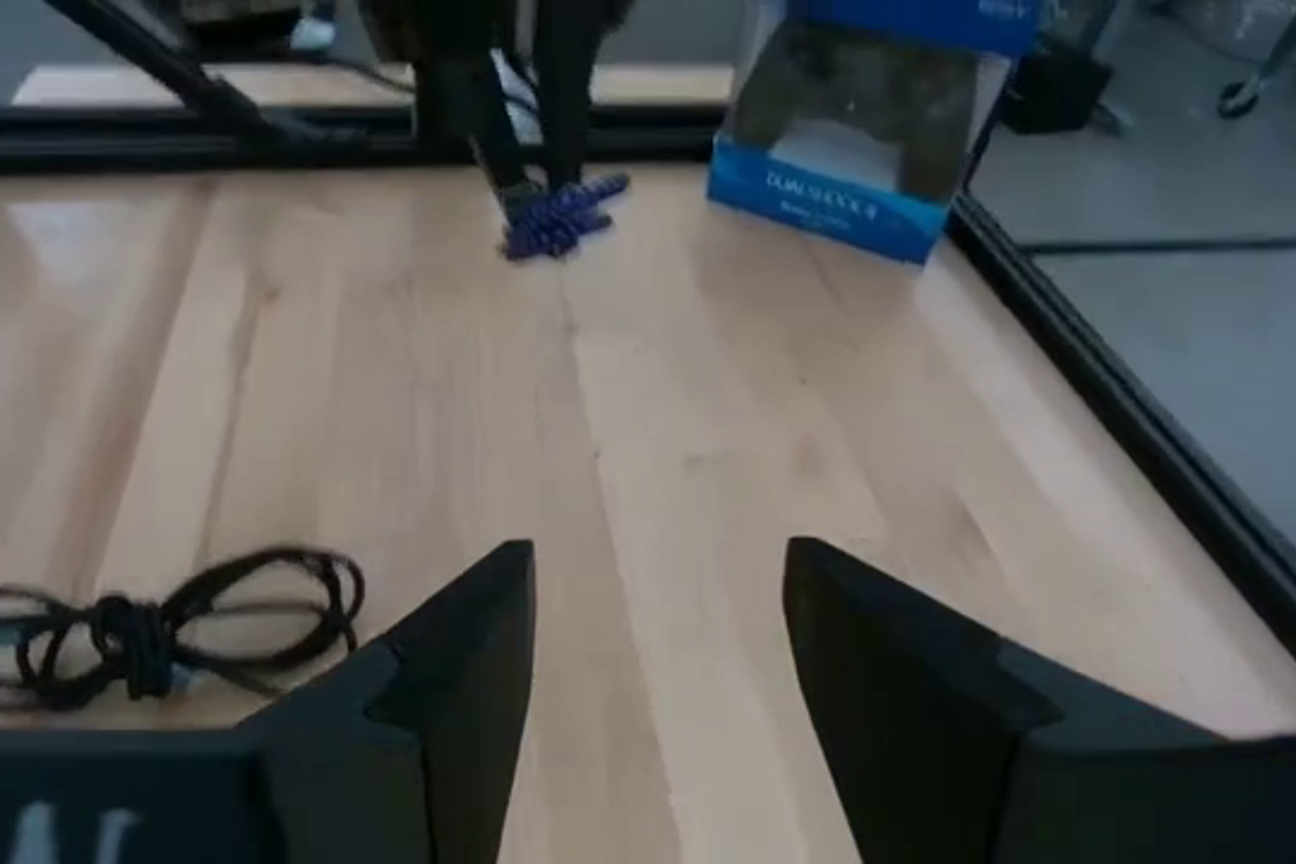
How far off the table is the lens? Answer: 30.4 centimeters
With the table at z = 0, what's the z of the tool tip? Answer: 21.1 centimeters
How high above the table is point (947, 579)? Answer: 0.0 centimeters
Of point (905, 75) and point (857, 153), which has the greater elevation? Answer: point (905, 75)
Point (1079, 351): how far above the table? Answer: 1.6 centimeters
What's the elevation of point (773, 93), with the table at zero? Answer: 8.4 centimeters
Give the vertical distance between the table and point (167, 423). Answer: 0.0 centimeters
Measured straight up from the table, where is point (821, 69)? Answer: 10.7 centimeters
